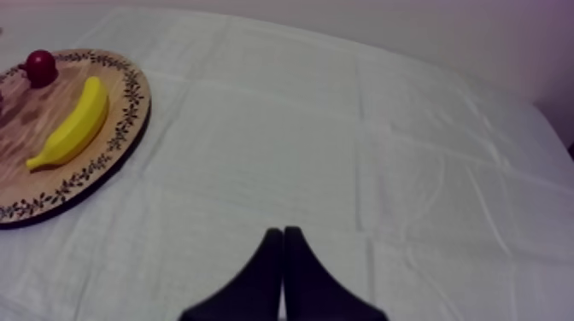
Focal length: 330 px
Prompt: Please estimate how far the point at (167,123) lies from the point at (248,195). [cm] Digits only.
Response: 13.0

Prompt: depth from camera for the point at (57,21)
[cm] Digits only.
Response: 45.8

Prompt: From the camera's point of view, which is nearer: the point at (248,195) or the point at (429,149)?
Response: point at (248,195)

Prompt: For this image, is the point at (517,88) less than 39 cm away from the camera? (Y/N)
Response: N

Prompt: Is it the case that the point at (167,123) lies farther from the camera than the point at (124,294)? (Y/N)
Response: Y

